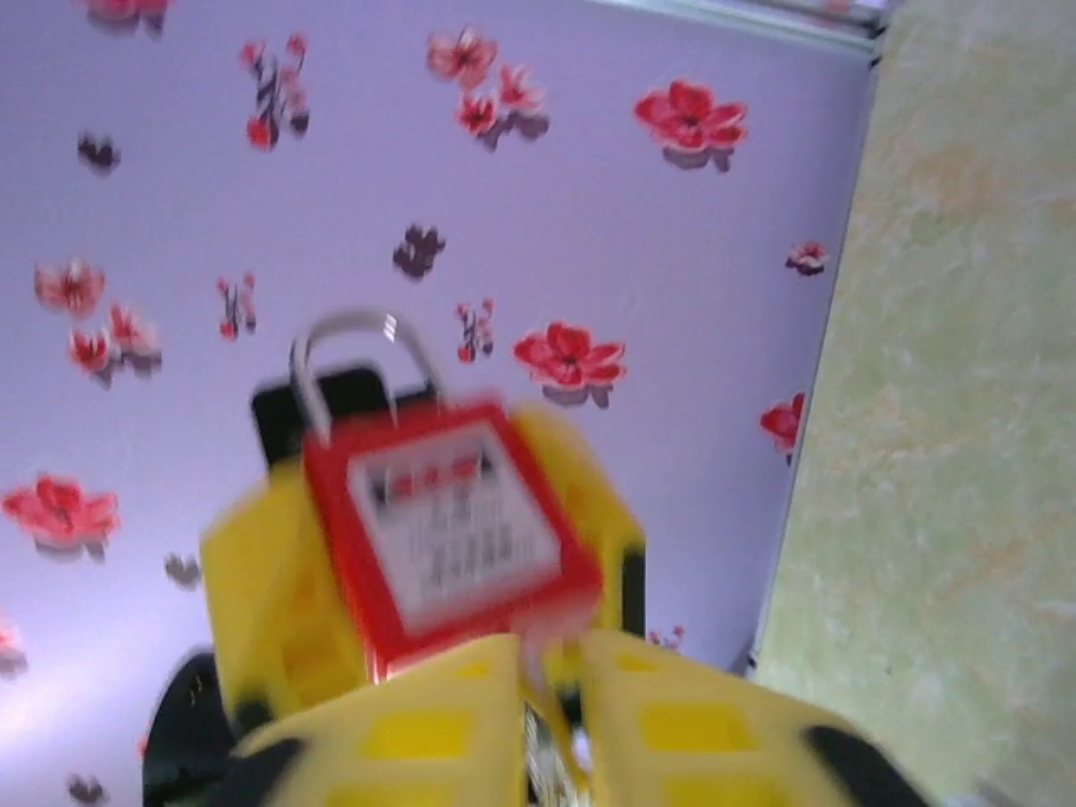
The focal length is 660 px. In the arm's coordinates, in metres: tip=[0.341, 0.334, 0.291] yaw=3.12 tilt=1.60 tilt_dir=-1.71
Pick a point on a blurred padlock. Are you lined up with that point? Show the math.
Blurred padlock: at (446, 540)
Spot straight below the gripper: (554, 661)
Offset right in the picture ≈ 0.007 m (measured in the arm's xy plane; from this camera angle, the point appears left of the landing spot)
Offset up in the picture ≈ 0.016 m
Picture right, in the arm's axes = (cos(yaw), sin(yaw)) = (cos(3.12), sin(3.12)) = (-1.000, 0.022)
Picture up, in the arm's axes = (-sin(yaw), cos(yaw)) = (-0.022, -1.000)
Move = offset right × picture right + offset up × picture up = 0.007 × (-1.000, 0.022) + 0.016 × (-0.022, -1.000) = (-0.007, -0.016) m
Target = tip + move = (0.341, 0.334) + (-0.007, -0.016) = (0.334, 0.318) m
Length of the move = √((-0.007)² + (-0.016)²) = 0.017 m
Lined up (within 0.02 m)? 0.017 < 0.02, so yes
